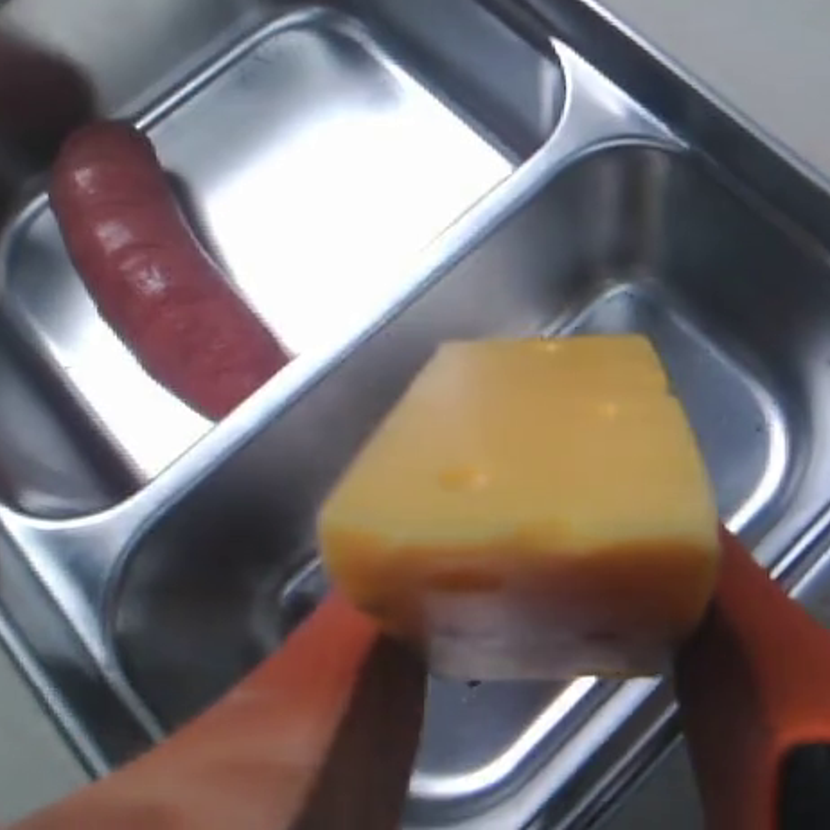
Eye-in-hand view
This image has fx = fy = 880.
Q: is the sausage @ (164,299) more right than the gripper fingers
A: Nope
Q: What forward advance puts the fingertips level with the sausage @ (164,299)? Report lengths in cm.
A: 9.9 centimeters
